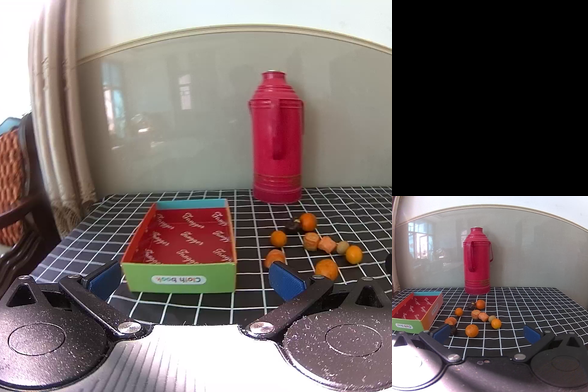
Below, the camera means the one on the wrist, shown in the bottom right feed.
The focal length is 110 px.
1. Quick check: how far is pixel (419, 304) from the check-clothed counter at (535, 304) (m)? Leave out the unit.
0.550
2. I'd like the distance from the camera to the check-clothed counter at (535, 304). Give it in m. Leave out the unit.
0.493
3. Find the distance between pixel (502, 312) and the camera. Give it in m. Leave out the unit.
0.439
4. In this picture, how far from the camera is pixel (539, 304) (m)? Leave out the unit.
0.502
